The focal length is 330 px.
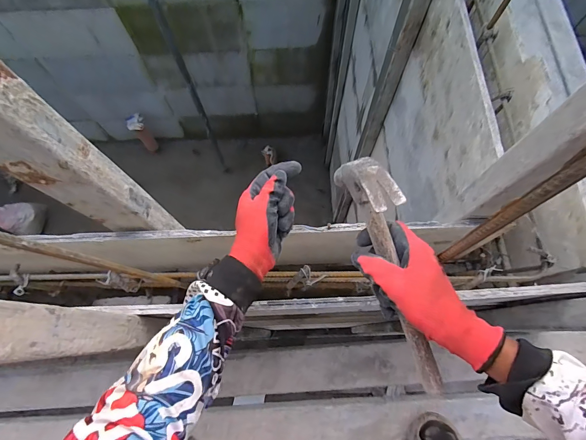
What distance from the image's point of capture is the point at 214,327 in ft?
1.216

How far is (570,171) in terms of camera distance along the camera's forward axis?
0.615 ft

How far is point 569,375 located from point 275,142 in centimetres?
273.7

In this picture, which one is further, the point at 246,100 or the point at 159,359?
the point at 246,100

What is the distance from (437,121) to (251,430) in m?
0.770

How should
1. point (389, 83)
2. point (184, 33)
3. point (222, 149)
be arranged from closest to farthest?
point (389, 83), point (184, 33), point (222, 149)

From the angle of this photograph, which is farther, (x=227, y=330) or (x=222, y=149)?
(x=222, y=149)

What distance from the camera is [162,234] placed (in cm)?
52.1

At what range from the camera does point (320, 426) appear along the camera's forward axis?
24.42 inches

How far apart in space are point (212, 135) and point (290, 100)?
68.8 cm

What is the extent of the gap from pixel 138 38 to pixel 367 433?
2.343m

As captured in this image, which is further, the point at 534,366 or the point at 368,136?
the point at 368,136

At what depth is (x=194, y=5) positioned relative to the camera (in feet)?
5.901

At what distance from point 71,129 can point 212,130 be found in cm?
240.1

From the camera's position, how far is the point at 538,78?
0.601 m

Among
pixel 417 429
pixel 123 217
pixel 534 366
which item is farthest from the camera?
pixel 417 429

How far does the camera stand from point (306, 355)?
65.2 centimetres

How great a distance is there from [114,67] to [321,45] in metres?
1.383

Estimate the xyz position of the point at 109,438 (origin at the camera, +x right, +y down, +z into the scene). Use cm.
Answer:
(-16.4, 19.6, 29.1)

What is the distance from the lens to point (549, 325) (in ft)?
1.666

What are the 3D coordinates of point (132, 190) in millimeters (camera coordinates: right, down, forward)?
(-225, -41, 456)

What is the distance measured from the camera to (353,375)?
640 millimetres

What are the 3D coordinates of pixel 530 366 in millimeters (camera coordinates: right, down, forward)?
(204, 125, 279)
